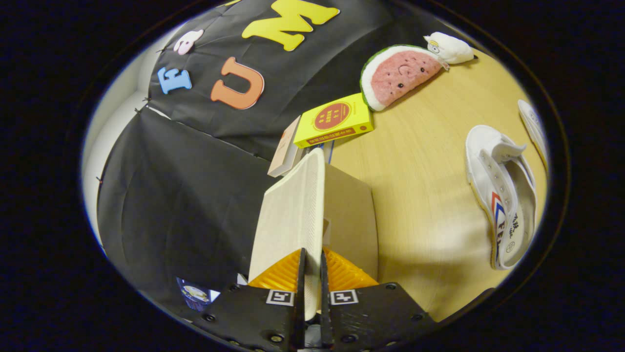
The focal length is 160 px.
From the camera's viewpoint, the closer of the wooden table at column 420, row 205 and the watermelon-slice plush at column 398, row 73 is the wooden table.
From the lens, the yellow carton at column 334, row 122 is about 17.5 inches away.
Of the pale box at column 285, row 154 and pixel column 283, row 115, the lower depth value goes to the pale box at column 285, row 154.
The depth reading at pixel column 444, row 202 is 7.3 inches.
